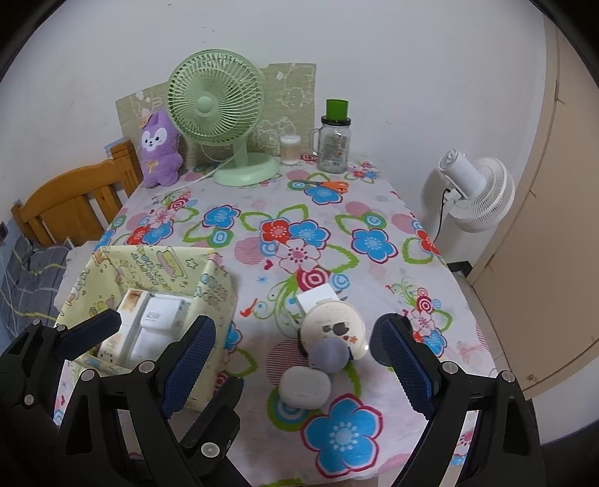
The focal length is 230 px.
Measured from the camera, the spot at (319, 253) is thirty-six centimetres away.
From where the picture was taken, the spot at (239, 333) is about twenty-six centimetres away.
Between the spot at (183, 96) and the spot at (196, 324), the one that comes first in depth is the spot at (196, 324).
distance from the spot at (239, 333) to the spot at (221, 186) is roughly thirty-eight centimetres
